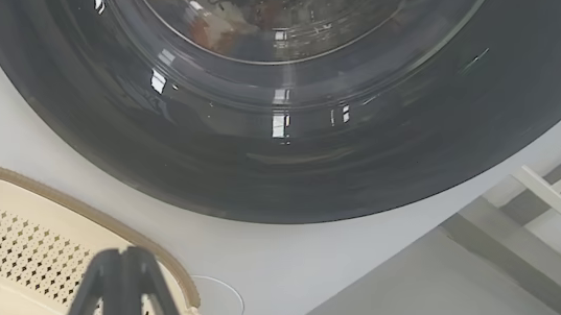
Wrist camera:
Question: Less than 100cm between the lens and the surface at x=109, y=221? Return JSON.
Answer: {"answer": true}

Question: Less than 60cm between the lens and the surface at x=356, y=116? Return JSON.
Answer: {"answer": true}

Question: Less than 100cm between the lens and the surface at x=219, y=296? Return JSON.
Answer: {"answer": true}

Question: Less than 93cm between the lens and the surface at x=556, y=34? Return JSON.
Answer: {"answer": true}

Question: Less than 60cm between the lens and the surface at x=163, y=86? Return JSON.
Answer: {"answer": true}

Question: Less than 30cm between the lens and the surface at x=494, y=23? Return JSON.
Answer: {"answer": false}

